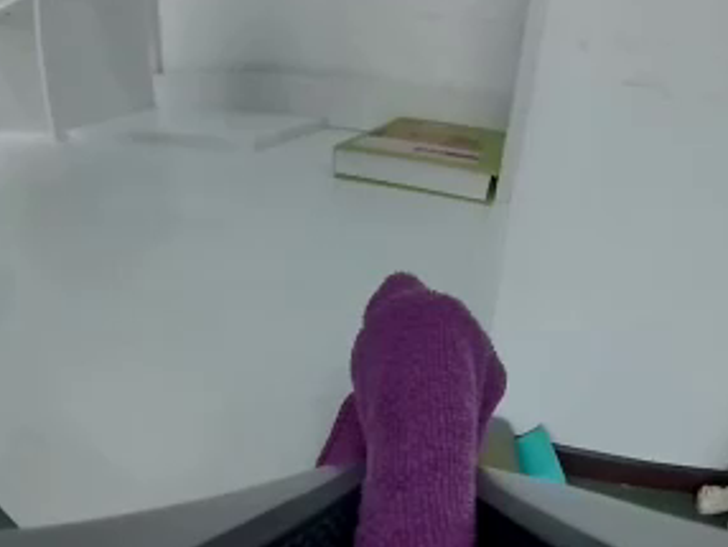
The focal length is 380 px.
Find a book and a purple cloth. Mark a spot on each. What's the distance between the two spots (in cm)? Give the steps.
Book: at (431, 156), depth ≈ 36.4 cm
Purple cloth: at (431, 377), depth ≈ 9.0 cm
Offset across the image ≈ 14.2 cm
Depth offset = 36.4 - 9.0 = 27.4 cm
Distance = √(offset across the image² + depth offset²) = √(14.2² + 27.4²) = 30.9 cm
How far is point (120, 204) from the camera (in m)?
0.290
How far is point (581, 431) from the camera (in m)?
0.846
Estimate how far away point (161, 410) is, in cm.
13.8
